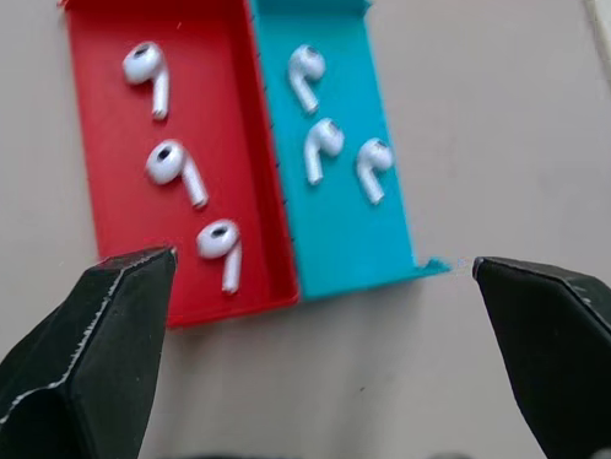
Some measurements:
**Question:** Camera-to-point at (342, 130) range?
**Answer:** The depth at the point at (342, 130) is 23.8cm.

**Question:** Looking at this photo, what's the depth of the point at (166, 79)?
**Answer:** The distance between the lens and the point at (166, 79) is 20.9cm.

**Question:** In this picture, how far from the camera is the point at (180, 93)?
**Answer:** The point at (180, 93) lies at roughly 21.6cm from the camera.

